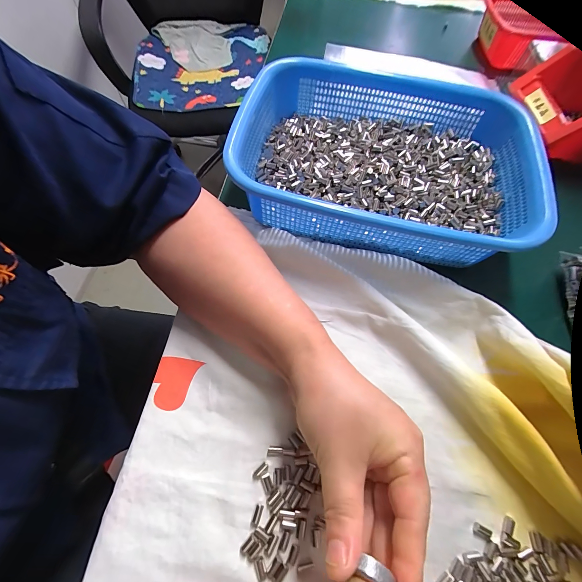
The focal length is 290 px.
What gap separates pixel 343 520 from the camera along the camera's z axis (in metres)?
0.15

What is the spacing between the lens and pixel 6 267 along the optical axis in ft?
0.51

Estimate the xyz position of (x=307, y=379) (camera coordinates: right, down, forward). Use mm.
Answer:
(11, 55, 182)

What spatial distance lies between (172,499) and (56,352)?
0.13 meters

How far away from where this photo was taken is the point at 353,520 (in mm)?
148

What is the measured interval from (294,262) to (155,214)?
0.12m

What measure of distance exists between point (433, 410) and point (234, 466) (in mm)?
165

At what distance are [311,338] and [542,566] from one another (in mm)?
223

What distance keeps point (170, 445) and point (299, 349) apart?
128mm

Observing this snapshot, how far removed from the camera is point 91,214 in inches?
7.25

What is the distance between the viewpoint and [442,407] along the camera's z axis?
0.793ft

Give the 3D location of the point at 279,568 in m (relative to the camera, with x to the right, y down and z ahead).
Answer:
(-0.008, 0.182, 0.192)

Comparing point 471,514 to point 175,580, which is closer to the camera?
point 175,580

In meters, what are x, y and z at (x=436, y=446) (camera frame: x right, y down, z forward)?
(0.115, 0.123, 0.230)

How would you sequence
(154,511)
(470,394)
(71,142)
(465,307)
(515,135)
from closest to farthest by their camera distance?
(71,142), (154,511), (470,394), (465,307), (515,135)

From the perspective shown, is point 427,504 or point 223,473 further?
point 223,473

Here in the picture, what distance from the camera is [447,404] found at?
24.1cm

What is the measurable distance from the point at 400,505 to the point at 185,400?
0.542 feet

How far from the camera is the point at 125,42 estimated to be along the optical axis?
3.300ft

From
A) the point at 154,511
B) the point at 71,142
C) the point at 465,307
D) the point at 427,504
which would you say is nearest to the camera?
the point at 427,504

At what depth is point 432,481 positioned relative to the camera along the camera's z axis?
0.22 m

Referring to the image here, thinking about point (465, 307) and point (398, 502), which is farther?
point (465, 307)

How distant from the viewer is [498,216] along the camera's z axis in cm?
28.8
